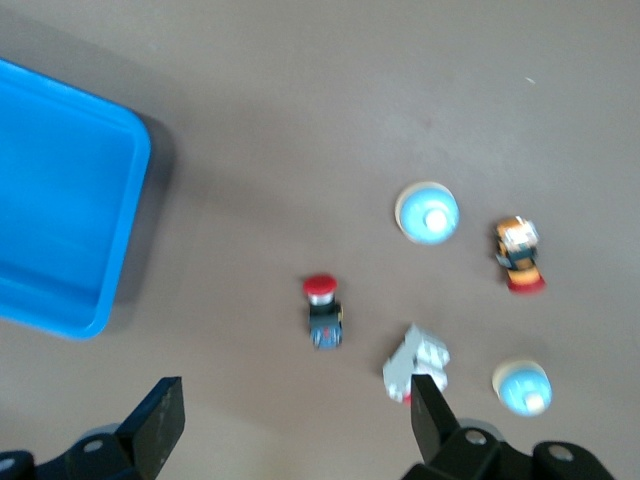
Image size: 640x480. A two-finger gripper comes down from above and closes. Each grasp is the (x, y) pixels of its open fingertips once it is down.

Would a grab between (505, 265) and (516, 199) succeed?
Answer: No

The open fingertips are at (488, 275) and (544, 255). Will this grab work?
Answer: Yes

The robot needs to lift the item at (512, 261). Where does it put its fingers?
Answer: [[478, 260], [545, 241]]

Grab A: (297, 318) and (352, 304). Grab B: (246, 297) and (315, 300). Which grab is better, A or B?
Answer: A

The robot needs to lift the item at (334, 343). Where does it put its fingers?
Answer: [[299, 310], [350, 305]]

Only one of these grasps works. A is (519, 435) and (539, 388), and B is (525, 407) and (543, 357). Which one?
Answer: B

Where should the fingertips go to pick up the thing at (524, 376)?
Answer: [[491, 400], [549, 364]]

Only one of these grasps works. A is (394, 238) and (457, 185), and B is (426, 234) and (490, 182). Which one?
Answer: A

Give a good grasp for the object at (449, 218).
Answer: [[398, 239], [451, 182]]

